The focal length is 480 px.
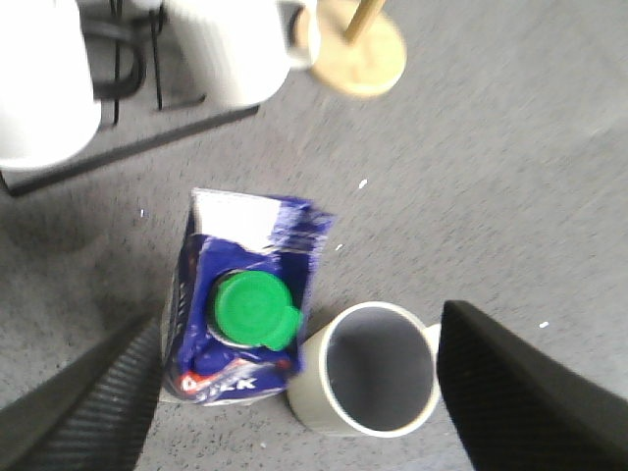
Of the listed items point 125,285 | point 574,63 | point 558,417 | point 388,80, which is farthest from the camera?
point 574,63

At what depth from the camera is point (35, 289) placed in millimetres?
364

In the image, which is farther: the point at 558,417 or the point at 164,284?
the point at 164,284

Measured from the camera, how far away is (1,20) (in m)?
0.262

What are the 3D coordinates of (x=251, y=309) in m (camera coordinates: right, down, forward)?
(-0.028, 0.042, 0.211)

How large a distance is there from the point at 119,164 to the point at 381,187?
0.822ft

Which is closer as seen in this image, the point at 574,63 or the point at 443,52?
the point at 443,52

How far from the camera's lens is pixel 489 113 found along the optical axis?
0.575 m

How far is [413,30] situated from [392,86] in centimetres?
9.9

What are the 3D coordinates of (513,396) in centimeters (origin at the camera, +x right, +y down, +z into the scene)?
(3.3, 3.1, 8.1)

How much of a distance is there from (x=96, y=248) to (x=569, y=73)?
61.5 cm

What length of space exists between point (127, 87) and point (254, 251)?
195 mm

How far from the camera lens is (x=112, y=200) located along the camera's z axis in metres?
0.410

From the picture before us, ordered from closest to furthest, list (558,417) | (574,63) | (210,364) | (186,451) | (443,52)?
(558,417) → (210,364) → (186,451) → (443,52) → (574,63)

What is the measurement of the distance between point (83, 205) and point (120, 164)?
0.159 ft

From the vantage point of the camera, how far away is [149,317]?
0.346 ft

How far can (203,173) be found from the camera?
448 mm

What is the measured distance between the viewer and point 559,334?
477 mm

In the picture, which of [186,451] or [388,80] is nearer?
[186,451]

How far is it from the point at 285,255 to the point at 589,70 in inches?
24.50

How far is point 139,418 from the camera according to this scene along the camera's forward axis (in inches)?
3.80

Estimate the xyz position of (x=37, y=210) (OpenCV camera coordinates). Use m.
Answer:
(-0.221, -0.003, 0.388)

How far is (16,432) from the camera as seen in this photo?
6.6 centimetres
